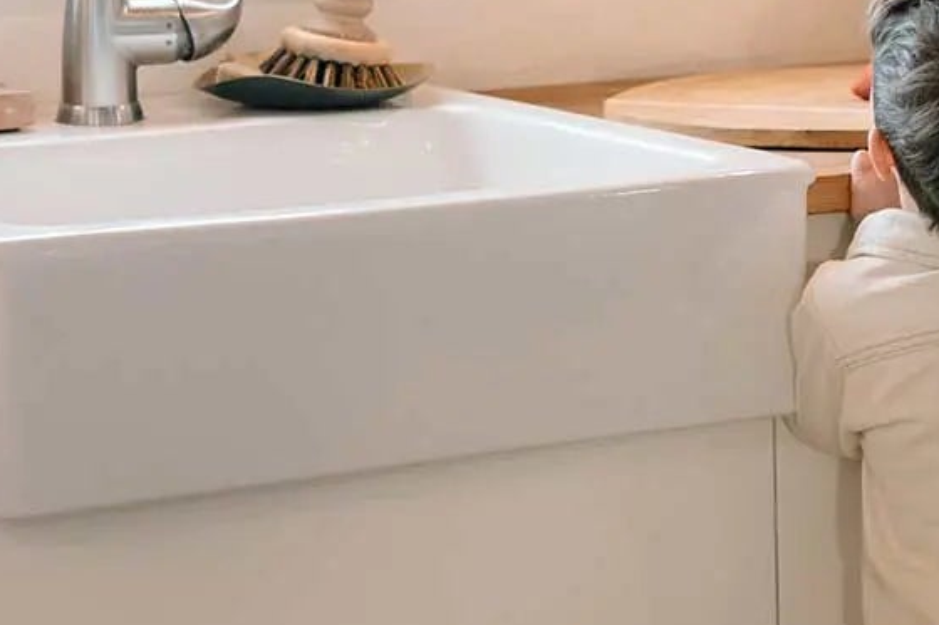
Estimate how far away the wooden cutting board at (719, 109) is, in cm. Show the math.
Opposite edges: (601, 111), (869, 111)
Real span ≈ 20.1 cm
Span in pixels = 869 - 601 = 268 px
Focal length ≈ 3210 px
Distance = focal length · real span / span in pixels = 3210 · 20.1 / 268 = 240.8 cm
